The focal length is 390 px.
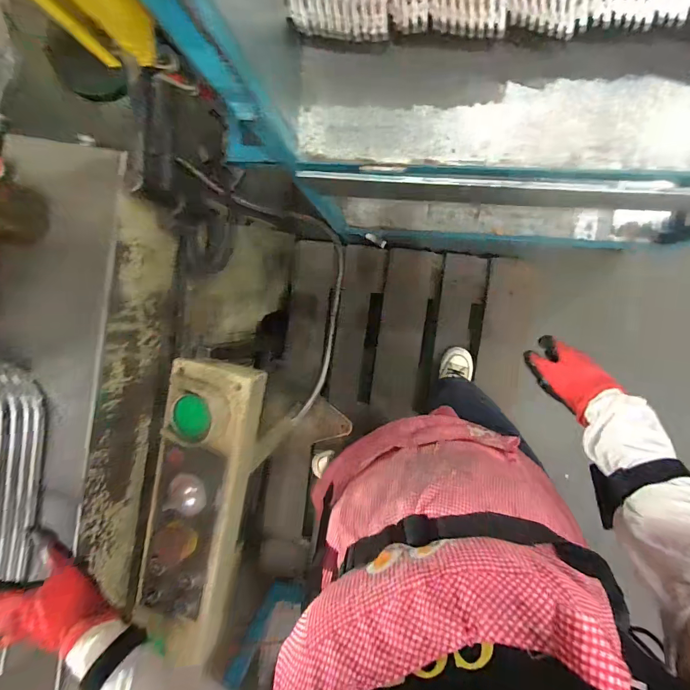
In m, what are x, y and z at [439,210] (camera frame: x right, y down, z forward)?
(0.301, -0.427, 1.241)

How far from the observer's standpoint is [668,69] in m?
0.635

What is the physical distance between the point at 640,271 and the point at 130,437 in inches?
57.35

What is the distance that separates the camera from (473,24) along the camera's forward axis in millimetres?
589

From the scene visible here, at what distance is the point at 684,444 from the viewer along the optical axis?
1222 millimetres

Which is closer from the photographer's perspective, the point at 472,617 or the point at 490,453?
the point at 472,617

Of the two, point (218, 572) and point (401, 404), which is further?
point (401, 404)

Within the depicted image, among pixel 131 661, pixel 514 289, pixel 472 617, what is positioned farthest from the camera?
pixel 514 289

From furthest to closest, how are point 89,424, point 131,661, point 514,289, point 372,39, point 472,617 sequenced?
point 514,289
point 372,39
point 89,424
point 131,661
point 472,617

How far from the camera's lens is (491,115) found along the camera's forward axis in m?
0.664

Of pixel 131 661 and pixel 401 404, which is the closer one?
pixel 131 661

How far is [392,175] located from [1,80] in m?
1.961

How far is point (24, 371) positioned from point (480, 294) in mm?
1189

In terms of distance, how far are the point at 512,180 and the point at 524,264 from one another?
0.644 metres

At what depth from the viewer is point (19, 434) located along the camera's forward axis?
0.492m

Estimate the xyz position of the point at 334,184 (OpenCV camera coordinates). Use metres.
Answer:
(-0.034, -0.496, 1.209)

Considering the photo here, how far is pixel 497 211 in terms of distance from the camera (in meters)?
1.202

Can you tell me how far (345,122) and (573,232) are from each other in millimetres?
876

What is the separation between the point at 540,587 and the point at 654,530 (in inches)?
8.53

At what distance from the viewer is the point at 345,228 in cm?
129.9

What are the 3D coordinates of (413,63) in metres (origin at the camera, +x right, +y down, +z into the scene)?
(0.115, -0.474, 0.659)

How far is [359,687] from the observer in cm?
20.4

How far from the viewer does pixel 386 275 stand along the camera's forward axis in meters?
1.345
